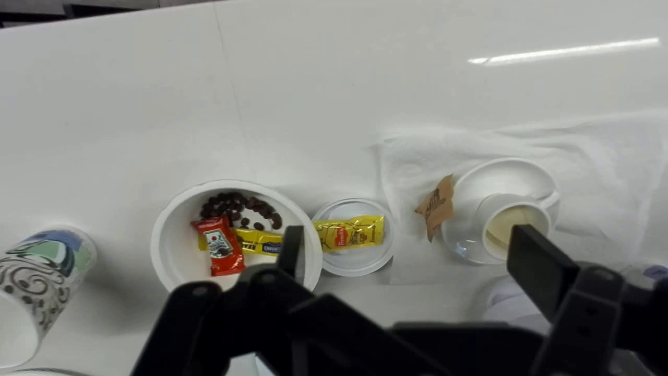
**Question:** Estimate the distance between the camera and the surface at (x=601, y=138).
A: 63 cm
B: 36 cm
**Answer:** B

**Question:** Find which of the surface at (x=536, y=350) and the surface at (x=396, y=86) lies farther from the camera.
A: the surface at (x=536, y=350)
B: the surface at (x=396, y=86)
**Answer:** B

**Question:** Which lies at a shorter distance from the camera: the surface at (x=496, y=338) or the surface at (x=102, y=273)?
A: the surface at (x=496, y=338)
B: the surface at (x=102, y=273)
**Answer:** A

**Question:** how far away is the surface at (x=377, y=228) from the camera in this shot
A: 38 cm
B: 64 cm
**Answer:** A

